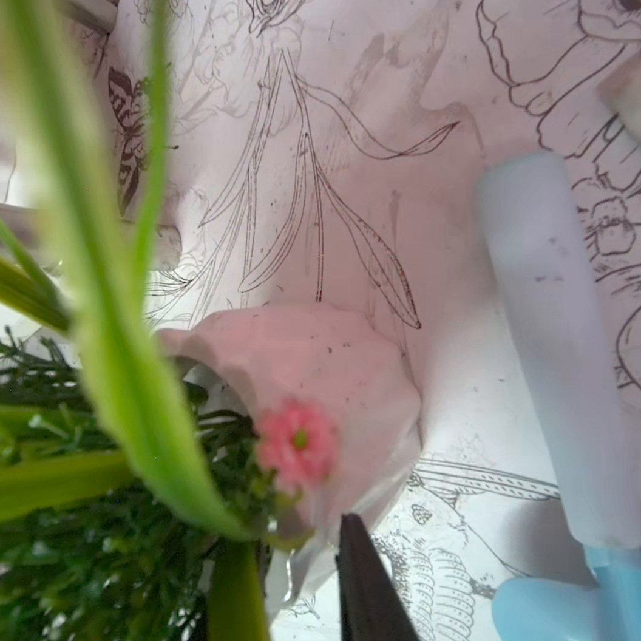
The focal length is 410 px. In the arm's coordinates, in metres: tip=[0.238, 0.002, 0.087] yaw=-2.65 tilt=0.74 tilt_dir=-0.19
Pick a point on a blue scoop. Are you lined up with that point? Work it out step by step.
Blue scoop: at (607, 629)
Where the gripper would land if lowered vertically: (300, 541)
Offset right in the picture ≈ 0.060 m
Offset up in the picture ≈ -0.029 m
Picture right, in the arm's axes = (cos(yaw), sin(yaw)) = (cos(-2.65), sin(-2.65)) = (-0.882, -0.472)
Picture up, in the arm's axes = (-sin(yaw), cos(yaw)) = (0.472, -0.882)
Move = offset right × picture right + offset up × picture up = 0.060 × (-0.882, -0.472) + (-0.029) × (0.472, -0.882) = (-0.067, -0.003) m
Goal = tip + move = (0.238, 0.002) + (-0.067, -0.003) = (0.171, -0.001) m
Distance to move = √((-0.067)² + (-0.003)²) = 0.067 m
Lined up (within 0.02 m)? 0.067 ≥ 0.02, so no
